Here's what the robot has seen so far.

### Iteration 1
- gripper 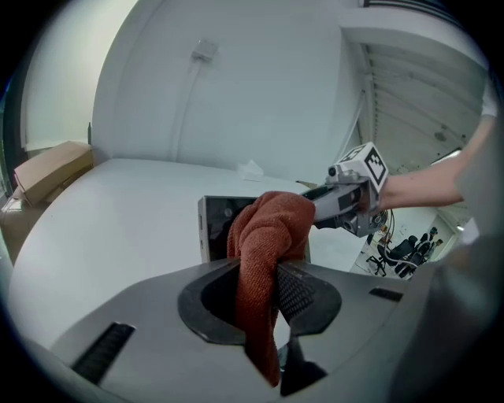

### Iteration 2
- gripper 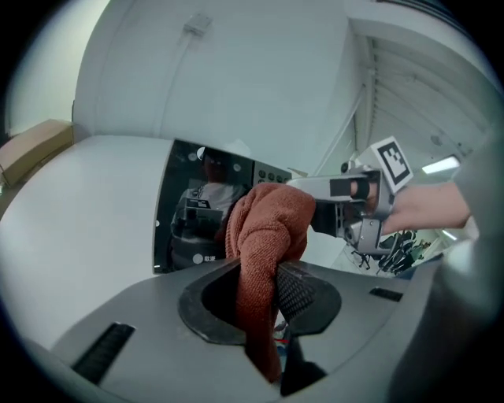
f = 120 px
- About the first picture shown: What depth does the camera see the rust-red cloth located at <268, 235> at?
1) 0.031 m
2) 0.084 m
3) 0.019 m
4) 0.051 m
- 2) 0.084 m
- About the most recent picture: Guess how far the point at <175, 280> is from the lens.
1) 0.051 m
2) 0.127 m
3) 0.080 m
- 1) 0.051 m
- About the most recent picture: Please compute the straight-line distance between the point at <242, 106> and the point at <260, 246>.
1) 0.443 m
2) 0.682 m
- 2) 0.682 m
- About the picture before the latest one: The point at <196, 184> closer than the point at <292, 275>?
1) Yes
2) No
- 2) No
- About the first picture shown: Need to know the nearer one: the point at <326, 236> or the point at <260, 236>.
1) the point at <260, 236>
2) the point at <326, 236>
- 1) the point at <260, 236>
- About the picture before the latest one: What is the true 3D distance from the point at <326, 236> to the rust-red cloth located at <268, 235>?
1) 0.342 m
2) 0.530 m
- 1) 0.342 m
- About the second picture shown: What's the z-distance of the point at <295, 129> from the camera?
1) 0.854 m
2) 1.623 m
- 1) 0.854 m
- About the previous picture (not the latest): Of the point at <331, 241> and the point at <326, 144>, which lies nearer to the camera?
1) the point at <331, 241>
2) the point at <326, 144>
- 1) the point at <331, 241>
